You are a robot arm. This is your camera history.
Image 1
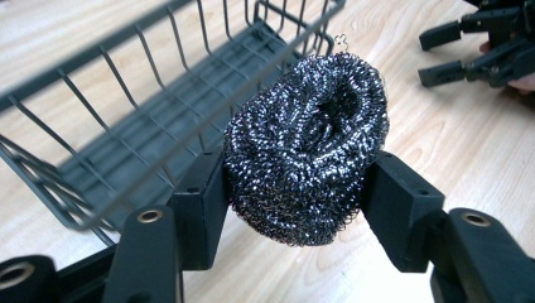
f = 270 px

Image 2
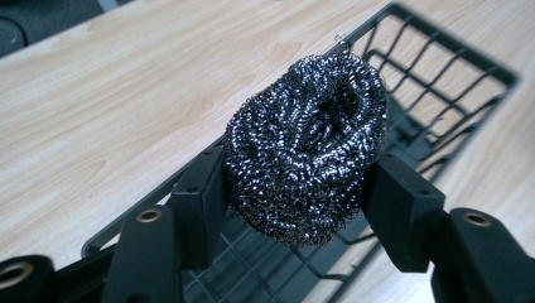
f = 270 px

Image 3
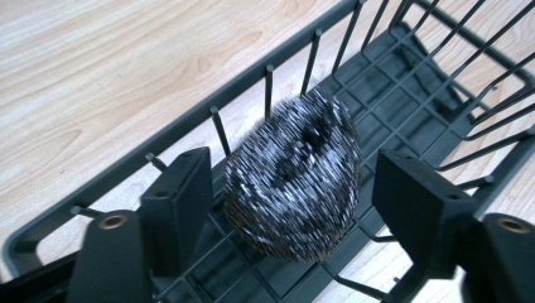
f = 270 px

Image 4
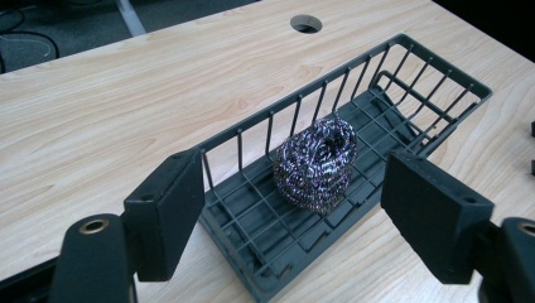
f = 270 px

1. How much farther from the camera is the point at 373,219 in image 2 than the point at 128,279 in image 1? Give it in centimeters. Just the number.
3.9
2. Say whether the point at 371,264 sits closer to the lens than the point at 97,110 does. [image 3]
yep
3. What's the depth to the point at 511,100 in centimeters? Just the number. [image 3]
16.6
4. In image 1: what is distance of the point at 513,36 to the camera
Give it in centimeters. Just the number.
26.9
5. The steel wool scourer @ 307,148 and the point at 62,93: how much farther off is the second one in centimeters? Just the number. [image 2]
18.1
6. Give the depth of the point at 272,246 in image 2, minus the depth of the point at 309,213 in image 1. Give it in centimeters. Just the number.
12.1
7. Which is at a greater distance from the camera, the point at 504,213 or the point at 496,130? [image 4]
point at 496,130
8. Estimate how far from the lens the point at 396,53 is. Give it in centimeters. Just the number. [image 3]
19.1
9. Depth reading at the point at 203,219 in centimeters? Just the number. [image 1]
7.3
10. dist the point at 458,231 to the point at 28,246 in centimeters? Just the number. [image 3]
11.8
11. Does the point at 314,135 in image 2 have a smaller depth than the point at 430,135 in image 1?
yep
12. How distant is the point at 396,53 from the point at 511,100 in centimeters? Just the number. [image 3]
7.4
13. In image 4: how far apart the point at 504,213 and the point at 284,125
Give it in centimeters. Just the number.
23.7
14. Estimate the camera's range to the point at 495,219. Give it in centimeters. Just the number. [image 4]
26.4
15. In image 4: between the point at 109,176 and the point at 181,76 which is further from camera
point at 181,76
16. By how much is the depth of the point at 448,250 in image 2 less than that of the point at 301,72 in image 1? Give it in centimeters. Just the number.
3.0
